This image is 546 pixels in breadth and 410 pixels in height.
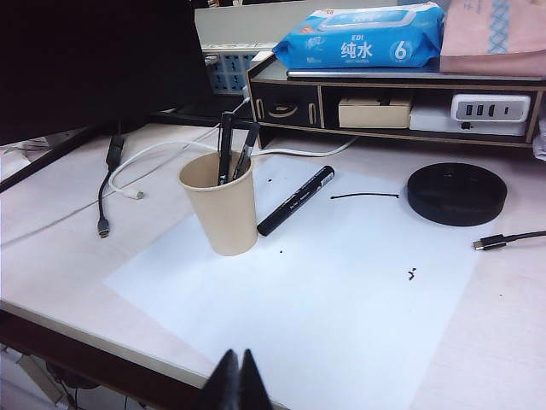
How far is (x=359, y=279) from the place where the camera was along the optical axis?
36.0cm

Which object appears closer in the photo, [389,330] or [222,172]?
[389,330]

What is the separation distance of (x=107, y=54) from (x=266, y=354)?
1.687 ft

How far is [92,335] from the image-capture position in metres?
0.354

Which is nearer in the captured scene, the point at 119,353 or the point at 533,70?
the point at 119,353

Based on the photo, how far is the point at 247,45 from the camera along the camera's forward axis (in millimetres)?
757

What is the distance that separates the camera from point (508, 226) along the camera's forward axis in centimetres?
38.9

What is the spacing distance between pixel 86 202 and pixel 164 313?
267mm

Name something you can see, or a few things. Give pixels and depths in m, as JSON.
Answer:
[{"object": "white paper sheet", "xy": [324, 290], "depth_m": 0.354}, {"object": "plain paper cup", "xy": [223, 210], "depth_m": 0.370}, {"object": "black round disc", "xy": [455, 192], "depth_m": 0.438}, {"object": "thick black marker", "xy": [295, 201], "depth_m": 0.457}]

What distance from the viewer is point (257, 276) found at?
38.2 cm

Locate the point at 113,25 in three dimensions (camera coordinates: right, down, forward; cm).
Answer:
(-24.2, -26.2, 57.3)

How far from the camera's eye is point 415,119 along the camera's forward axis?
48.6cm

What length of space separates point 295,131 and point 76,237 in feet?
1.163

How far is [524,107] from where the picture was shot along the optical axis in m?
0.414

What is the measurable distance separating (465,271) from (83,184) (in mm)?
529

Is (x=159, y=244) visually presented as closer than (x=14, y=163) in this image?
Yes

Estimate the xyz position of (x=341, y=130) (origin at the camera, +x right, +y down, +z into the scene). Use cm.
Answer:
(8.6, -9.9, 52.5)

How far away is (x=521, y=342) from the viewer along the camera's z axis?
288mm
